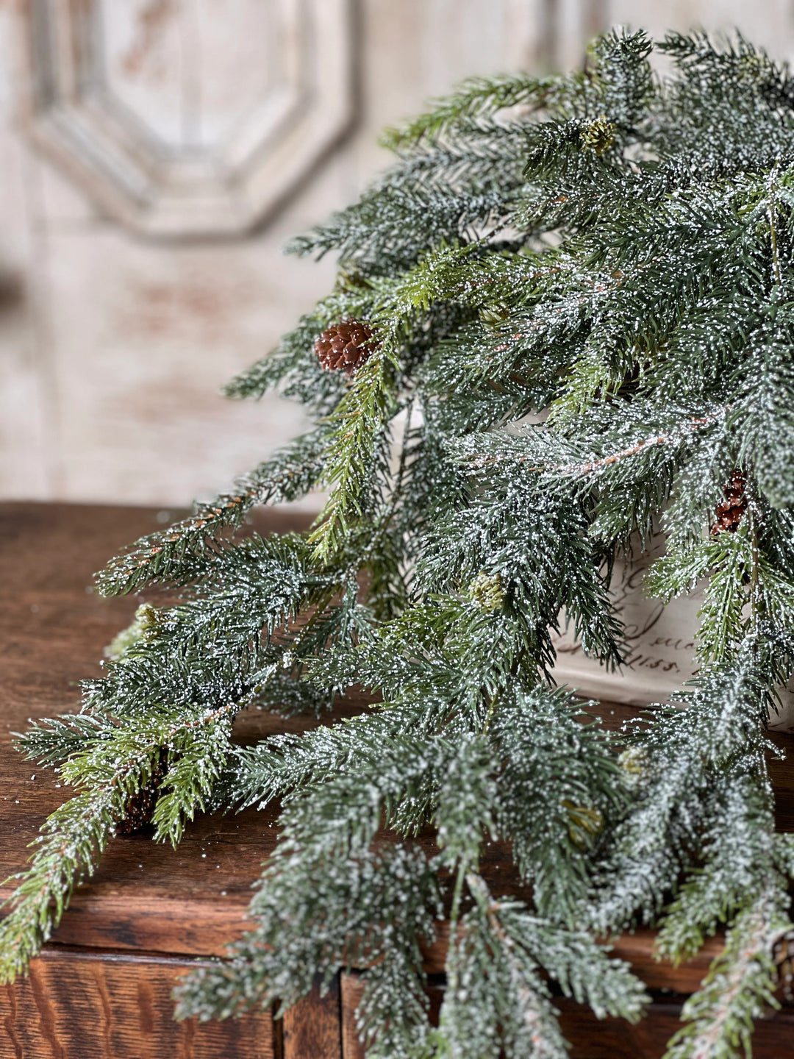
In camera coordinates, the small brown pinecone at pixel [143, 801] has a depth of 601 mm.
Measured in 3D, the distance from the small brown pinecone at pixel [143, 801] to pixel [644, 876] is 213 mm.
Pixel [650, 300] has a depth from the camera of 602 mm.
The distance separating pixel [692, 346] and pixel [614, 876] is roughly 211 mm.
Relative to the camera, pixel [692, 346] sits at a depth of 575 mm.
